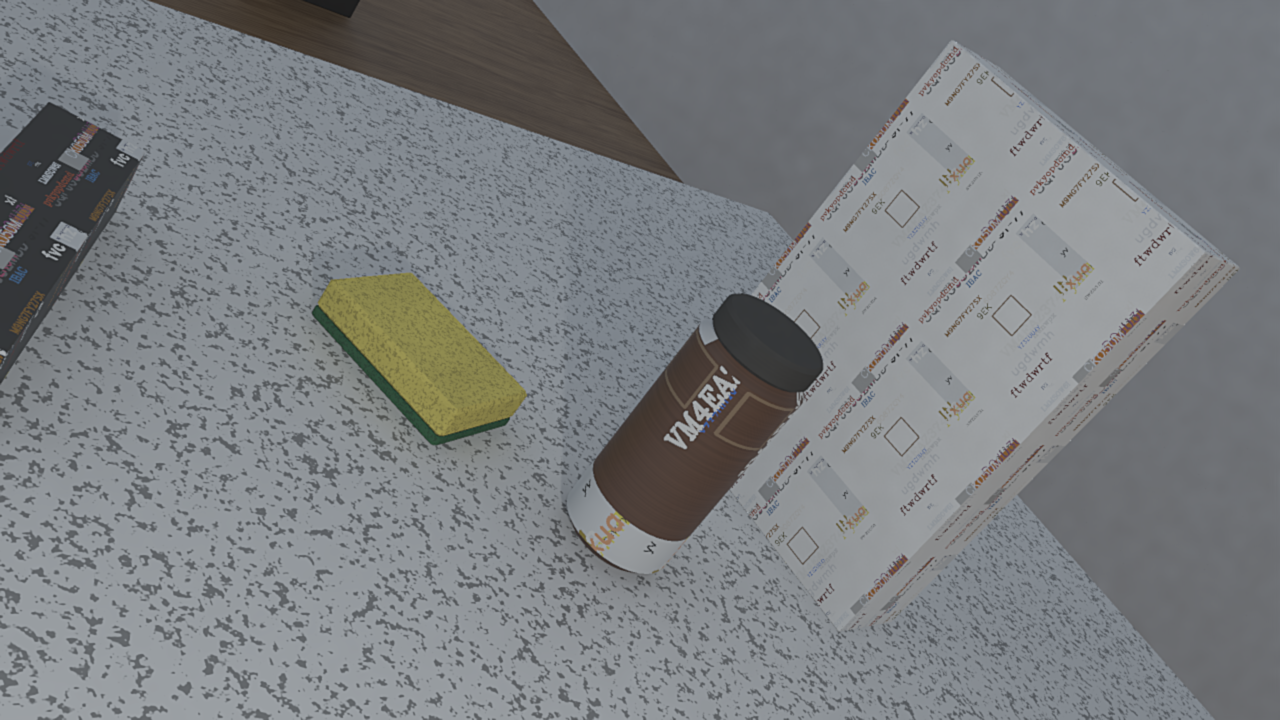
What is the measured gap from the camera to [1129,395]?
2.87 m

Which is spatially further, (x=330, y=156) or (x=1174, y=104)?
(x=1174, y=104)

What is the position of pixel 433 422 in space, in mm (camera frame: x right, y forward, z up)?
(-100, 600, -30)

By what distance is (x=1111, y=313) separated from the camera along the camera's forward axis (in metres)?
0.61

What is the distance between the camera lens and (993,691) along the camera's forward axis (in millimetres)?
750

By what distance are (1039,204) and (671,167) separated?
11.173ft

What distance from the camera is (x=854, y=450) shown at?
696 millimetres

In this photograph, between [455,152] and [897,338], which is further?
[455,152]

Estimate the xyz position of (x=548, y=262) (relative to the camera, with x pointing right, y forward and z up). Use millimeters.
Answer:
(-63, 854, 67)

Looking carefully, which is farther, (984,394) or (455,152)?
(455,152)

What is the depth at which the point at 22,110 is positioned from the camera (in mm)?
620

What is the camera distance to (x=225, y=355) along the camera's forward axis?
563 mm

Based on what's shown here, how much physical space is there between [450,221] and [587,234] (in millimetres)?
150

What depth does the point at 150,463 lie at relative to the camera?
48.3 centimetres

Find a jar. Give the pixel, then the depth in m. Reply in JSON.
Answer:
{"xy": [693, 434], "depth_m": 0.573}

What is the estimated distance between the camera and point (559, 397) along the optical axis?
2.349 ft

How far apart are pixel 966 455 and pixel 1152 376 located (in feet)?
7.89

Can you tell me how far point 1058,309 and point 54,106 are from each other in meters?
0.49
